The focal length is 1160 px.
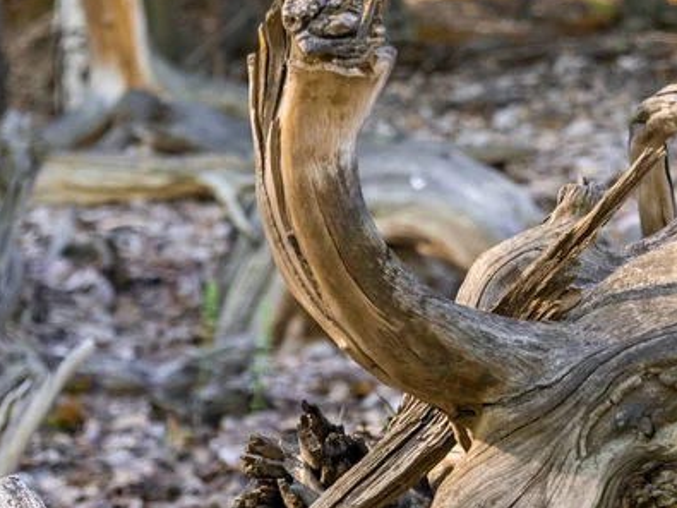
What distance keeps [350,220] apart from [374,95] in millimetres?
301

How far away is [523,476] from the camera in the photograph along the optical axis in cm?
267

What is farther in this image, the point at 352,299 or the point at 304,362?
the point at 304,362

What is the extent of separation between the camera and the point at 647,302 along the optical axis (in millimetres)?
2809

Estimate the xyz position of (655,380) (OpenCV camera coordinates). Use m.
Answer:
(0.74, 0.29, 2.68)

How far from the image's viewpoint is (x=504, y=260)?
10.4ft

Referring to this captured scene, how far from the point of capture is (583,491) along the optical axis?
261cm

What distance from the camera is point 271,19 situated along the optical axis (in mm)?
2248

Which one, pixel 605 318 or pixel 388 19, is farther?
pixel 388 19

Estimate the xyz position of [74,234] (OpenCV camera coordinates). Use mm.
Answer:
(-2010, -151, 8981)

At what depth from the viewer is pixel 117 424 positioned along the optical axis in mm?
6167

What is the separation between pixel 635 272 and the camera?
9.64 feet

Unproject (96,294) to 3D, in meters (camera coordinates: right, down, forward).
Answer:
(-1.68, 0.28, 8.19)

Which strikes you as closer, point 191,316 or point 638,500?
point 638,500

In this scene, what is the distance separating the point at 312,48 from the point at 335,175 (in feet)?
1.11

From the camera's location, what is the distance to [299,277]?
2565 millimetres

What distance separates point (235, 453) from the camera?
562 centimetres

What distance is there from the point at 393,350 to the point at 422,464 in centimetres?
41

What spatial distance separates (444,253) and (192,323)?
190cm

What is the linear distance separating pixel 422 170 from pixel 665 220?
365 cm

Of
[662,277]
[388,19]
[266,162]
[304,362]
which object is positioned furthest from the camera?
[388,19]

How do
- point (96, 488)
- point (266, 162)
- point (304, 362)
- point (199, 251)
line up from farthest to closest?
point (199, 251) > point (304, 362) > point (96, 488) > point (266, 162)

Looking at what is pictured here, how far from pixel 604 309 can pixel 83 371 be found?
4281 mm
